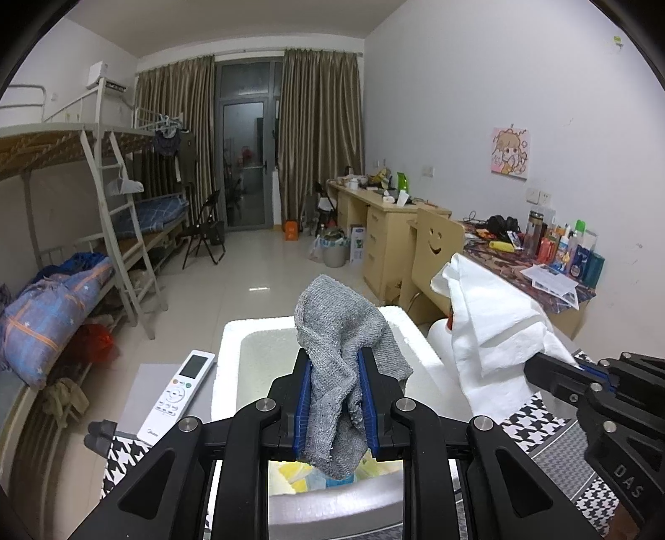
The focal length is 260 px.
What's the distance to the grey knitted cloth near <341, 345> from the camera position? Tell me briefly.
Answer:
The grey knitted cloth near <341, 345> sits about 0.12 m away.
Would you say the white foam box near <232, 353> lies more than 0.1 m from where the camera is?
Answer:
yep
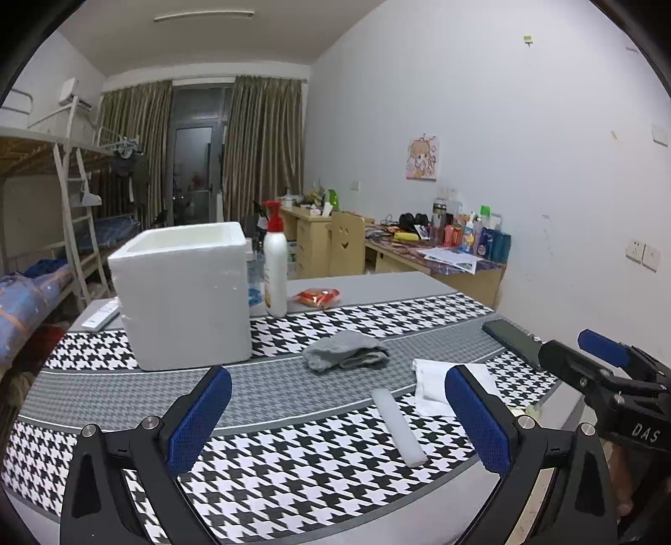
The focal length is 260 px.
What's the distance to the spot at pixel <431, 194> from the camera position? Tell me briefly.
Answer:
The spot at pixel <431, 194> sits about 1.50 m away.
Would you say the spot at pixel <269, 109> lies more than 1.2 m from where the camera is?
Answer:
yep
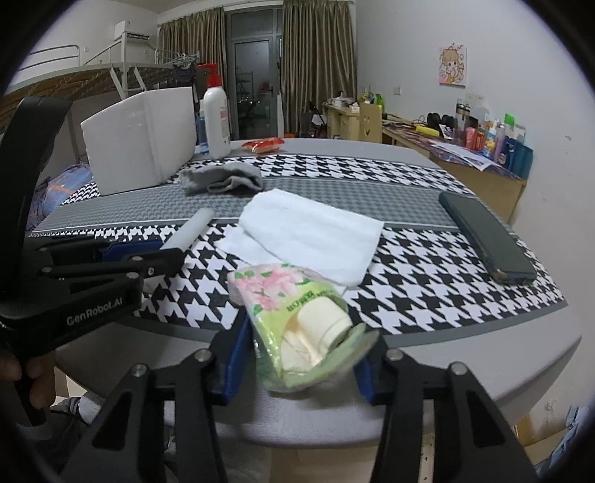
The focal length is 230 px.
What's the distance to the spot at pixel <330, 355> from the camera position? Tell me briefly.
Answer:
The spot at pixel <330, 355> sits about 0.09 m away.
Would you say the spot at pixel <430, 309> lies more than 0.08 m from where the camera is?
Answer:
yep
